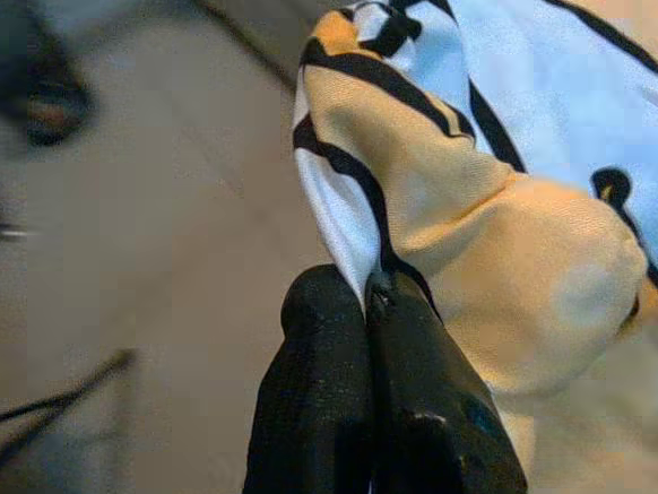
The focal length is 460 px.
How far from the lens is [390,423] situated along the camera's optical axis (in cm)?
6.0

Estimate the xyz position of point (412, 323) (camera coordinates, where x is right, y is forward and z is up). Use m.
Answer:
(0.013, 0.075, -0.013)

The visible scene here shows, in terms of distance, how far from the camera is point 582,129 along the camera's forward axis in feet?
0.446

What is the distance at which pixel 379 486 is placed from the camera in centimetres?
6.2

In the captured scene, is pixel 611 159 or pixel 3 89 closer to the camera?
pixel 611 159

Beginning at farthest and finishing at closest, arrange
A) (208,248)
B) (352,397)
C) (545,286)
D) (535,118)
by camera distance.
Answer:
(208,248)
(535,118)
(545,286)
(352,397)

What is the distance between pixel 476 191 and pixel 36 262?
1006 millimetres

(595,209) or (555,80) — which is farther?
(555,80)

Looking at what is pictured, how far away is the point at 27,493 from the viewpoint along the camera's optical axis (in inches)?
31.46

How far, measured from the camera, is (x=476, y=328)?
0.318ft

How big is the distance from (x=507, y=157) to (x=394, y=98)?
53mm

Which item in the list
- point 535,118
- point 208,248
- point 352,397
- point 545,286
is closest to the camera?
point 352,397

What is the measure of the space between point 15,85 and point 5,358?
1.843 ft

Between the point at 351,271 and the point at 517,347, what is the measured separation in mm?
37

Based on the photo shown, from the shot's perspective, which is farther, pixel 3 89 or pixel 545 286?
pixel 3 89

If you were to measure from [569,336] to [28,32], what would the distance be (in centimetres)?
113.8

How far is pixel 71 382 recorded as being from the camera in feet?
2.652

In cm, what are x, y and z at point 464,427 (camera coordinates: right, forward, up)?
(1.7, 5.8, -2.3)

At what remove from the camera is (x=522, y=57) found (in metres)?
0.136

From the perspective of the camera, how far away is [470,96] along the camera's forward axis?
13.1cm

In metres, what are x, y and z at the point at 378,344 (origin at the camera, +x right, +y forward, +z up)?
(0.008, 0.071, -0.015)

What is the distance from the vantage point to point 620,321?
0.308ft

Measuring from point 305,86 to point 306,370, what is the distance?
0.209 feet
